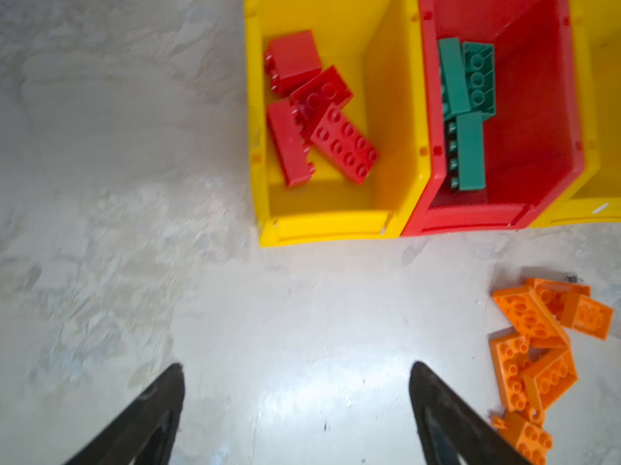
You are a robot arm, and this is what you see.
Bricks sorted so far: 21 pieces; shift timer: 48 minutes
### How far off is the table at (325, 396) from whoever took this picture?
I'd say 24.9 centimetres.

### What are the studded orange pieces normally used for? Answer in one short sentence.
They are toy bricks used for building things by snapping them together.

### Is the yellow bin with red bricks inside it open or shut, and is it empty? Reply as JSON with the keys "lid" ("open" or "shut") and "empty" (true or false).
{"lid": "open", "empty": false}

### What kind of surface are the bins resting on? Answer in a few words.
A smooth, mottled grey surface

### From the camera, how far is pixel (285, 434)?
Pixel (285, 434) sits about 24.3 centimetres away.

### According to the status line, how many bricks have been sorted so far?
21 pieces

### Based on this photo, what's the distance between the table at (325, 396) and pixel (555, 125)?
Roughly 28.6 centimetres in a straight line.

